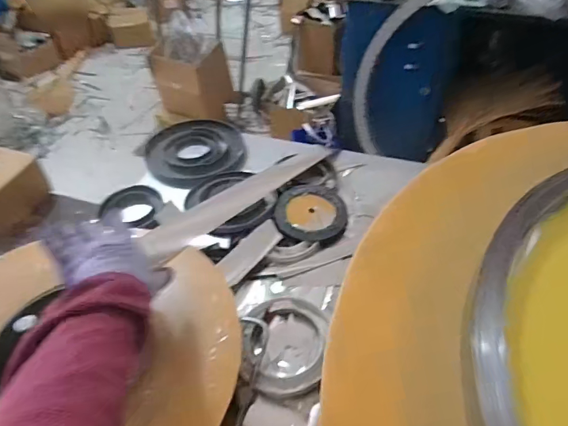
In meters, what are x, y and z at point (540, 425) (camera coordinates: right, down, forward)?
(0.476, 0.394, 0.767)

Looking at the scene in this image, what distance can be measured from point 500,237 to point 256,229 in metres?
0.36

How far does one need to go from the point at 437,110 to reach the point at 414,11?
0.46 m

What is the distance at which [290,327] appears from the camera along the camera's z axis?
1.925ft

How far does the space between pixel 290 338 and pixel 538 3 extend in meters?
1.36

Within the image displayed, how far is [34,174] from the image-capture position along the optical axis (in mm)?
1534

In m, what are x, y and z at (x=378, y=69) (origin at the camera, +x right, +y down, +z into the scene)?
(0.361, -0.542, 1.605)

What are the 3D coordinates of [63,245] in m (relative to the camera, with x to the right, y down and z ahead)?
(-0.229, 0.034, 0.462)

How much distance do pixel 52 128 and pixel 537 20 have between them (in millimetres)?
2187

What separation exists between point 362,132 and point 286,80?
544 mm

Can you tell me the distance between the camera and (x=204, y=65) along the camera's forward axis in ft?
5.83

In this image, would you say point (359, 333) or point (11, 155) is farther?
point (11, 155)

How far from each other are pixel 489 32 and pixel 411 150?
22.50 inches

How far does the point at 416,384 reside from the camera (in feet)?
1.52

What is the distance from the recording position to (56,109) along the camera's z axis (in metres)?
2.31

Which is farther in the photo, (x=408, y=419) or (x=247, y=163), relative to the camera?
(x=247, y=163)

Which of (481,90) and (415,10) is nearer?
(415,10)

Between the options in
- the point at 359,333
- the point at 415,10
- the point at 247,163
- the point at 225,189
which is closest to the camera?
the point at 359,333

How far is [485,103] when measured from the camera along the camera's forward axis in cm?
174.1

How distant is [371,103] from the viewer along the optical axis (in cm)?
168.7

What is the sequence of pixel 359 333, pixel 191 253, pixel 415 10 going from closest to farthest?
1. pixel 359 333
2. pixel 191 253
3. pixel 415 10

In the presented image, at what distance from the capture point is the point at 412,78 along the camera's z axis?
63.80 inches

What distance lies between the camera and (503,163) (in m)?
0.72
